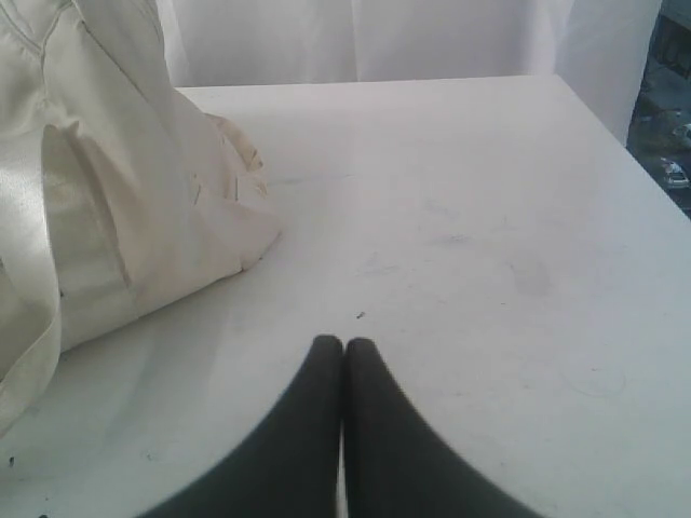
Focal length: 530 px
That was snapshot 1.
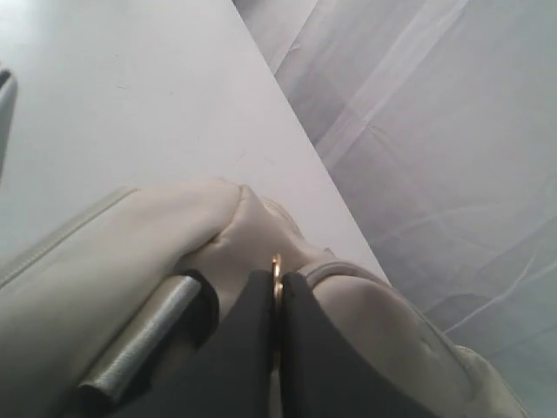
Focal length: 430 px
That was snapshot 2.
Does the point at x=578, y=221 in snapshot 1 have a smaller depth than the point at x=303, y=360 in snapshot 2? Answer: no
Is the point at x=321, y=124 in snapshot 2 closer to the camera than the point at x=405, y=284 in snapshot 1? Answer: no
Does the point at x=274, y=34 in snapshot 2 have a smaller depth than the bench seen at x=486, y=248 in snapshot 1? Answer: no
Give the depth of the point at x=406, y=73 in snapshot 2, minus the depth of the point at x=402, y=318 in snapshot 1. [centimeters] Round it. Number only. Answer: 33
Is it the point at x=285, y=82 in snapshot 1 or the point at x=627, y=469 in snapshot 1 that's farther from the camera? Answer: point at x=285, y=82 in snapshot 1
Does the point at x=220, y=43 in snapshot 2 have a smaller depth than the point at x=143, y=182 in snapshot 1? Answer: no
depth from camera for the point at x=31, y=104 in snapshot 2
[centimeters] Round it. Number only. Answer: 46
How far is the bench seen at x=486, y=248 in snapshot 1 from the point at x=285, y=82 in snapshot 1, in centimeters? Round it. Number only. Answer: 49
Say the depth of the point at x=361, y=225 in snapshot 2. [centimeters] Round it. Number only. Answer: 75
